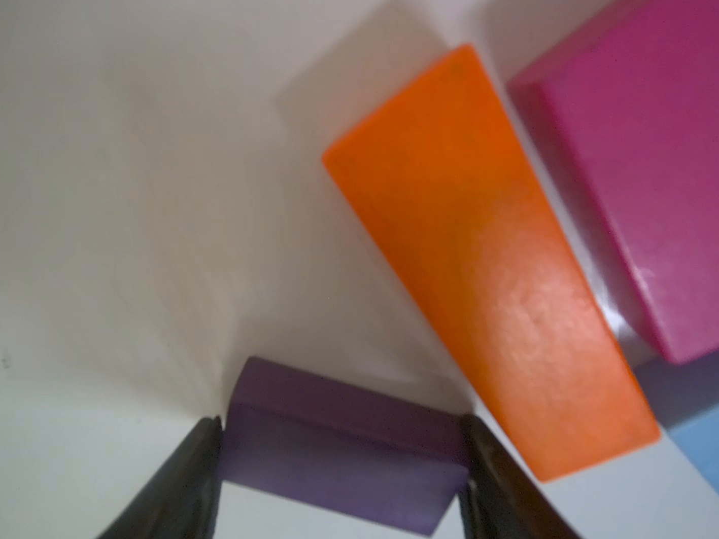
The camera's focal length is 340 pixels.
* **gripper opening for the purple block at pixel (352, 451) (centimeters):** 2.9
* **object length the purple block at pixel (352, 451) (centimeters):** 5.8
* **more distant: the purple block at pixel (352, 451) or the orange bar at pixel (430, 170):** purple block
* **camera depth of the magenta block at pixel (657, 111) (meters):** 0.050
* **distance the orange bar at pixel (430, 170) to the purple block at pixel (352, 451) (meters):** 0.062
